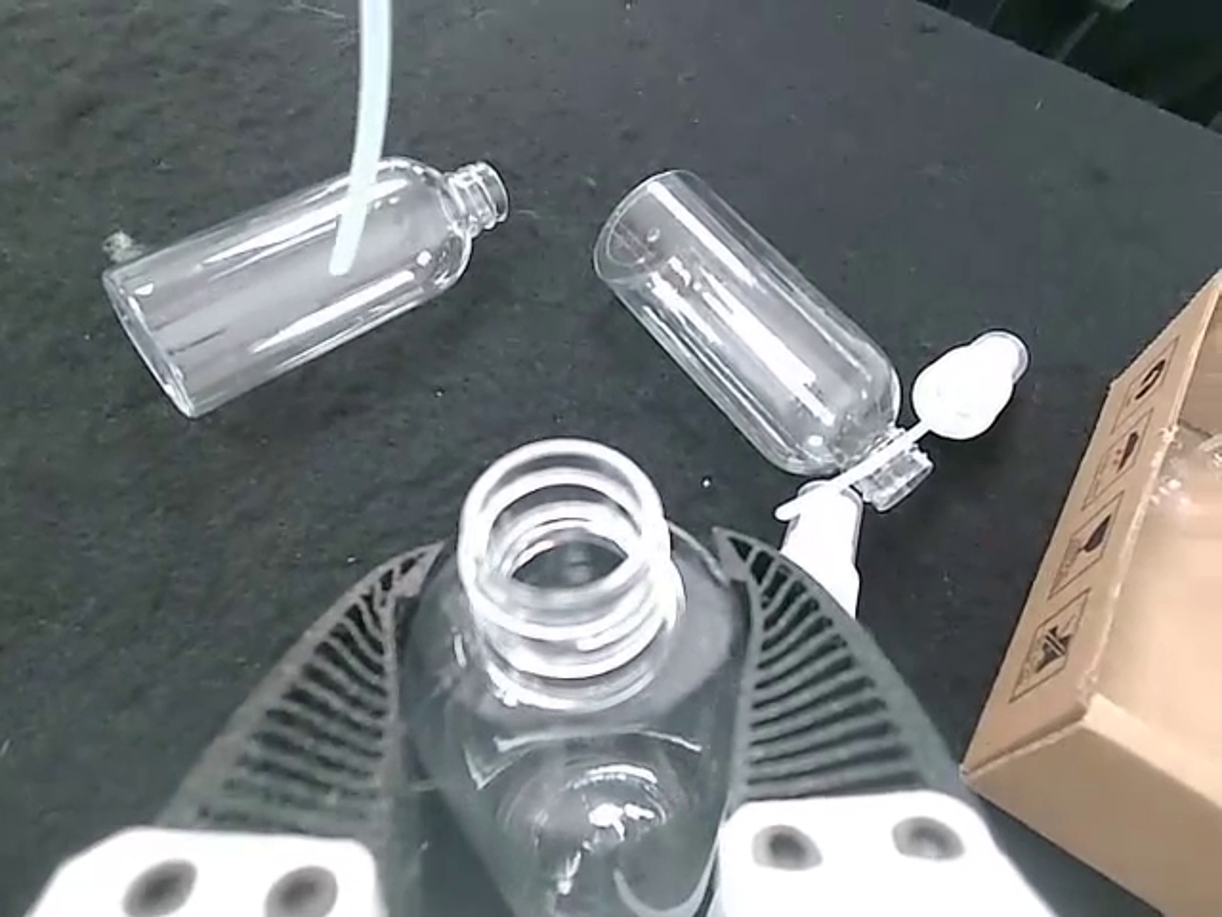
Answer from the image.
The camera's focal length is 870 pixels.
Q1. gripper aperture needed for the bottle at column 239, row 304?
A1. Close to 0.041 meters.

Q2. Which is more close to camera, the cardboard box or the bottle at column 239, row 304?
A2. Looks like the cardboard box.

